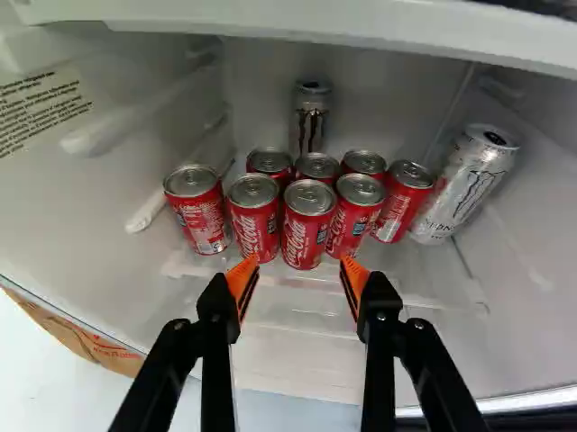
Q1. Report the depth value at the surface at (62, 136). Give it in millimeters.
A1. 135 mm

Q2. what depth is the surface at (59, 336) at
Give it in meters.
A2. 0.465 m

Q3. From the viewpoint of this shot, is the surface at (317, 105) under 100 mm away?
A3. no

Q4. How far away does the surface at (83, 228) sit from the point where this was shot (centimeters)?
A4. 15.9 cm

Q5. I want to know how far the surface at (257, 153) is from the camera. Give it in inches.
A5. 10.7 in

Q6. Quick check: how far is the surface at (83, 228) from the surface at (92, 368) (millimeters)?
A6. 569 mm

